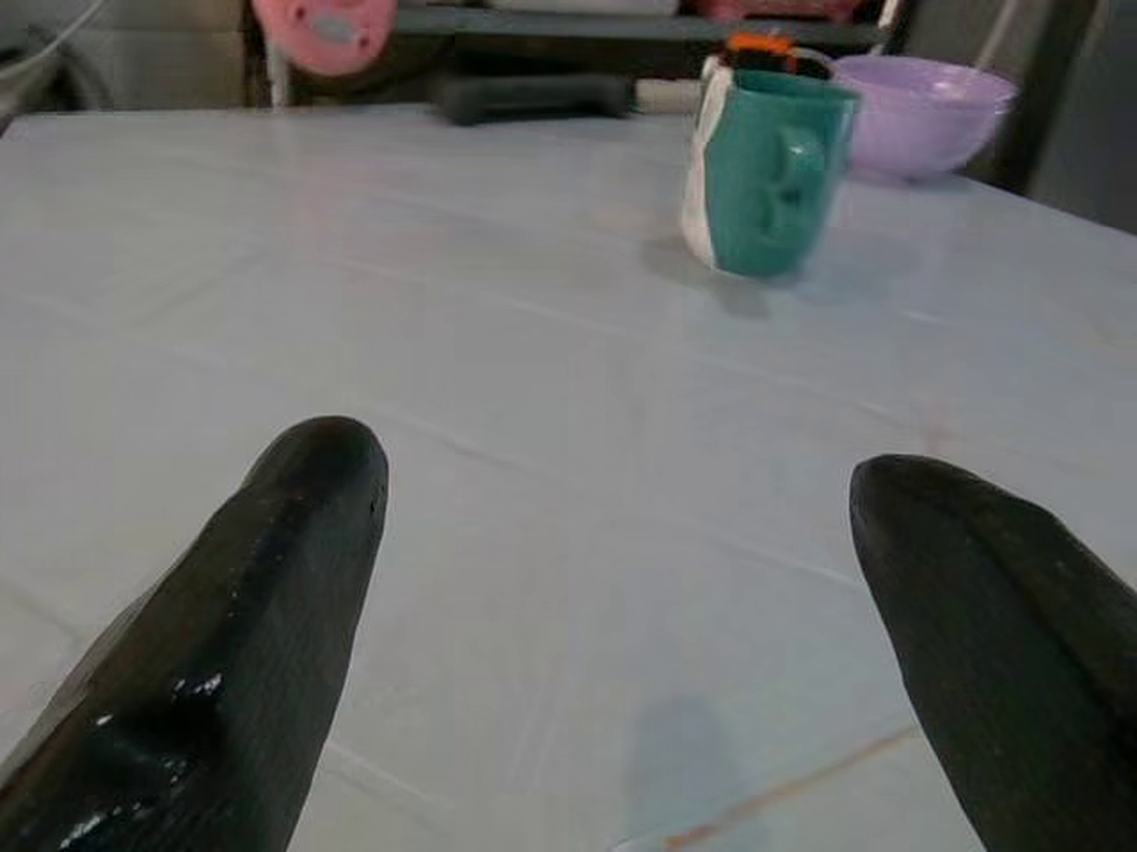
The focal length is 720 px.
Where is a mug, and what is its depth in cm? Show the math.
Position in the image: (766, 173)
Edges: (691, 161), (834, 187)
Size in pixels = √((834 − 691)² + (187 − 161)²) = 145 px
Physical size ≈ 7.4 cm
Distance from the camera = focal length × physical size / size in pixels = 720 × 7.4 / 145 = 36.7 cm
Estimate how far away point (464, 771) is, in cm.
15.7
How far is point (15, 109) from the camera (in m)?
0.60
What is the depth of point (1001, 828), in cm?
7.0
